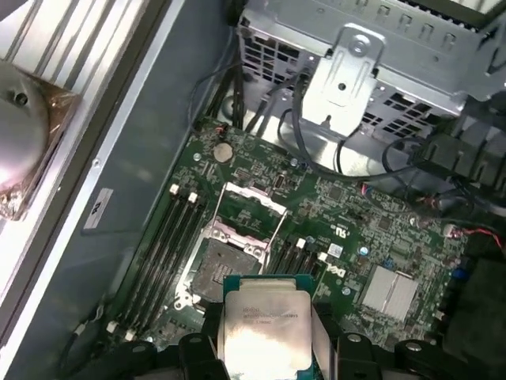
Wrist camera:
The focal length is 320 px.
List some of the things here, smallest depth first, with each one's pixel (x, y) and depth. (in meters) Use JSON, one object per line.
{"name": "silver heatsink", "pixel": [391, 294], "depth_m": 0.305}
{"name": "green computer motherboard", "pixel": [383, 276], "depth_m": 0.307}
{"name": "gray rounded metal object", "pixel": [24, 114], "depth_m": 0.318}

